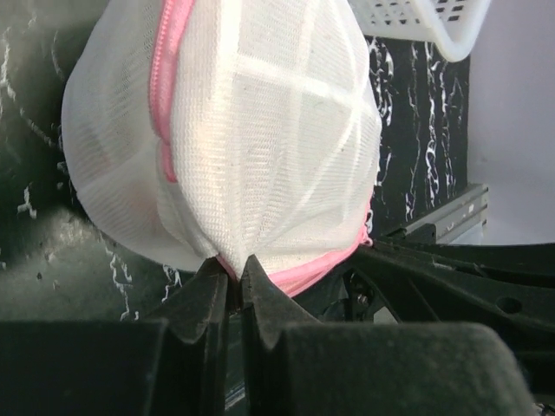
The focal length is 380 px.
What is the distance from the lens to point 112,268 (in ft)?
0.769

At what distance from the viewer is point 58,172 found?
0.205 metres

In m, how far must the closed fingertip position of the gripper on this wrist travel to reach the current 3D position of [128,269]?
0.127

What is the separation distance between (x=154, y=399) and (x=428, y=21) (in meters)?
0.294

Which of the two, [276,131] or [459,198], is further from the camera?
[459,198]

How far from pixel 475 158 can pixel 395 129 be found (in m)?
0.268

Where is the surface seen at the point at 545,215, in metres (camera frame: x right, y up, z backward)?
(0.407, -0.012, -0.610)

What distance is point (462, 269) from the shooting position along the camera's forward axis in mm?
194

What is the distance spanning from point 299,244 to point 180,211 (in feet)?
0.191

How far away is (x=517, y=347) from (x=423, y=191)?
14.24 inches

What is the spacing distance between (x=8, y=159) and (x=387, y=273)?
8.33 inches

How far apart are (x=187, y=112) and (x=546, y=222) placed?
0.675 m

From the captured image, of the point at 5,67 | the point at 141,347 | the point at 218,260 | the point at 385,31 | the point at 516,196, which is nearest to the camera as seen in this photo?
the point at 141,347

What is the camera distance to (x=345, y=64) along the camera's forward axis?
136 millimetres

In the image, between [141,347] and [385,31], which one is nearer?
[141,347]

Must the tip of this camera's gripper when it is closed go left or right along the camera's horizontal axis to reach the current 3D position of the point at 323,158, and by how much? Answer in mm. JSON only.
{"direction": "right", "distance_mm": 34}

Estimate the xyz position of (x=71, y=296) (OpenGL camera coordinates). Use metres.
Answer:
(-0.127, -0.055, -0.218)

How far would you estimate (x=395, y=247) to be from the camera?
0.204 meters

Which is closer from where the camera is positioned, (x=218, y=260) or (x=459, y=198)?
(x=218, y=260)

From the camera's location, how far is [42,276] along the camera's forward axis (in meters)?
0.206

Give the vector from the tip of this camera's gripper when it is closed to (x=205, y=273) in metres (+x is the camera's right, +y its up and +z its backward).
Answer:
(-0.005, -0.001, 0.037)

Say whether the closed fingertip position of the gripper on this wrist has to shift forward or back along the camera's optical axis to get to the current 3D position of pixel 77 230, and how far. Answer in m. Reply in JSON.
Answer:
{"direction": "forward", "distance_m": 0.068}

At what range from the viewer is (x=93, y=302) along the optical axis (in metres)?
0.228

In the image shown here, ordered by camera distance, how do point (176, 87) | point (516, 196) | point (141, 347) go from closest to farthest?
point (141, 347)
point (176, 87)
point (516, 196)

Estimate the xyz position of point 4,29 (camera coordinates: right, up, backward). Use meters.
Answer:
(-0.140, 0.092, -0.179)

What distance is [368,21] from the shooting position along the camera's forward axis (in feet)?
1.058

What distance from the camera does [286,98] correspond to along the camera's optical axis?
0.120m
